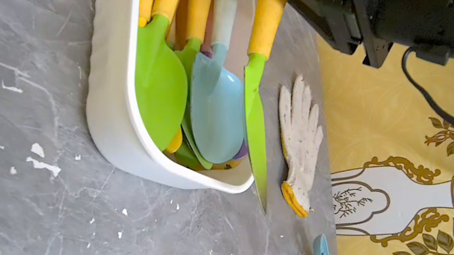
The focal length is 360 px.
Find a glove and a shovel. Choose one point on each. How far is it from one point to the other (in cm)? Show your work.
Glove: at (299, 115), depth ≈ 59.7 cm
Shovel: at (216, 88), depth ≈ 32.6 cm
Offset across the image ≈ 16.0 cm
Depth offset = 59.7 − 32.6 = 27.1 cm
Straight-line distance = √(offset across the image² + depth offset²) = √(16.0² + 27.1²) = 31.5 cm
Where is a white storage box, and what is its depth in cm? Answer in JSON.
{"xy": [123, 142], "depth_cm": 23.9}
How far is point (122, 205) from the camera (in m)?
0.287
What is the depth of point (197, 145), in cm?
29.7
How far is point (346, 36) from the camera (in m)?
0.243
